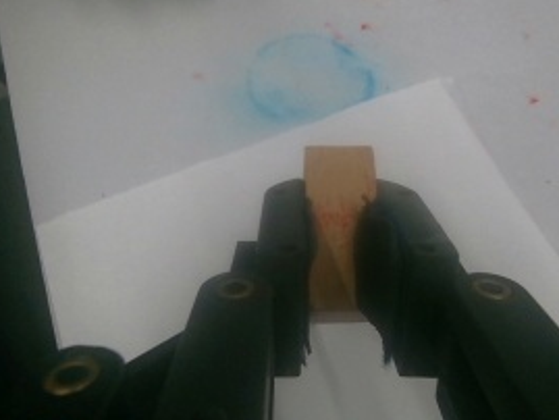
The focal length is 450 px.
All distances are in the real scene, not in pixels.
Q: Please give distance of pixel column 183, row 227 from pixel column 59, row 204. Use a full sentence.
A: Pixel column 183, row 227 and pixel column 59, row 204 sit about 4.1 cm from each other.
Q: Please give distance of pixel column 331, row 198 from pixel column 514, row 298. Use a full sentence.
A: Pixel column 331, row 198 and pixel column 514, row 298 sit about 4.6 cm from each other.
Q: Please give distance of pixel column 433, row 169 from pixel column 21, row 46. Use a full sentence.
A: Pixel column 433, row 169 and pixel column 21, row 46 sit about 16.1 cm from each other.
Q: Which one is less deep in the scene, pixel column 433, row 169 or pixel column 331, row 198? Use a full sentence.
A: Of pixel column 433, row 169 and pixel column 331, row 198, the one in front from the camera's view is pixel column 331, row 198.
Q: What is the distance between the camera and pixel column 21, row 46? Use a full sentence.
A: The distance from the camera to pixel column 21, row 46 is 17.6 cm.
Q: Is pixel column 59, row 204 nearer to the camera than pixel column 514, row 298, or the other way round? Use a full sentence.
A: Weighing pixel column 514, row 298 against pixel column 59, row 204 for camera distance, the nearer is pixel column 514, row 298.
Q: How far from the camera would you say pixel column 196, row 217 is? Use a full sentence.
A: From the lens, pixel column 196, row 217 is about 14.6 cm away.
